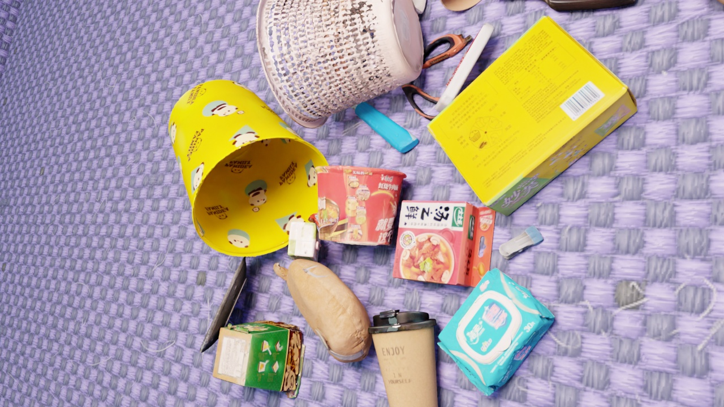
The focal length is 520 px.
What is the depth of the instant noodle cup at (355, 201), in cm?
77.1
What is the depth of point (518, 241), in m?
0.655
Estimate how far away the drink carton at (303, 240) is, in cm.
82.1
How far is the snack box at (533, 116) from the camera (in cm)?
67.1
